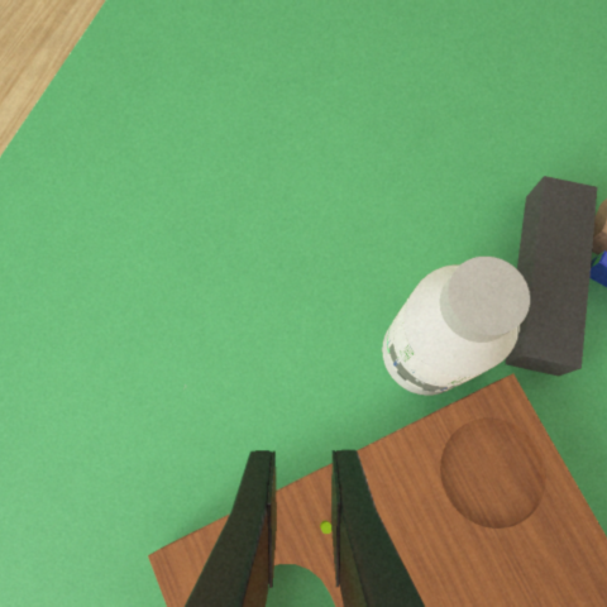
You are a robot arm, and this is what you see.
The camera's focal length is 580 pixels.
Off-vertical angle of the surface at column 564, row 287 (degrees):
90
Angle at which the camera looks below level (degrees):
74
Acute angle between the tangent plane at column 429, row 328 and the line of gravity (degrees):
26
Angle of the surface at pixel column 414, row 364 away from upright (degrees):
0
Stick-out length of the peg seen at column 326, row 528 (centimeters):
1.1
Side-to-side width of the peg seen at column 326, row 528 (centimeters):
0.5
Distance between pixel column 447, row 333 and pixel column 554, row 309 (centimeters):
9.8
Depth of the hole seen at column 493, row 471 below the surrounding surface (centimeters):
0.4
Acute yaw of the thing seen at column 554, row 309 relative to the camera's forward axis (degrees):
9
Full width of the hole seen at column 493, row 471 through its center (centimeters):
4.9
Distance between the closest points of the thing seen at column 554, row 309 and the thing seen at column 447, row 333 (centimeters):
1.9
